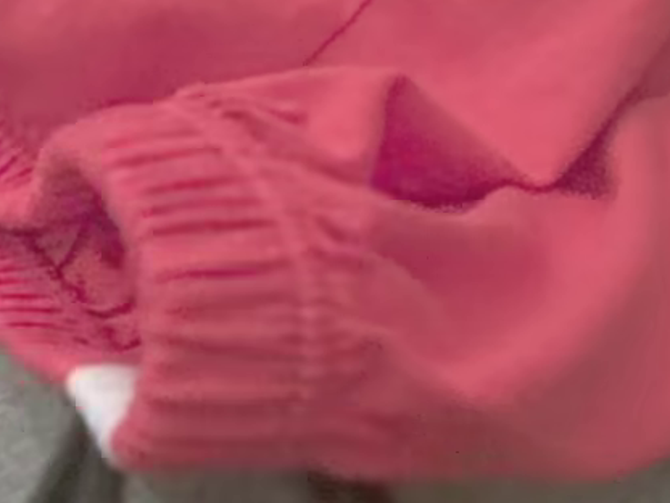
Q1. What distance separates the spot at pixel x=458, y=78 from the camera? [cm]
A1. 14.3 centimeters.

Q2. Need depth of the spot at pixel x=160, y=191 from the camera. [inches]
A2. 3.4 inches.

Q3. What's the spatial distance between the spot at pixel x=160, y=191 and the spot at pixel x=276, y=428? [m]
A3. 0.029 meters.

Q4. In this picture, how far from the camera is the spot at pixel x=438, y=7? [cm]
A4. 14.6 centimeters.

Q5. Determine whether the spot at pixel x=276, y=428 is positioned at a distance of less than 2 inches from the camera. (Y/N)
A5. N.

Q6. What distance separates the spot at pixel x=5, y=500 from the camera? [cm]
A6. 10.3 centimeters.

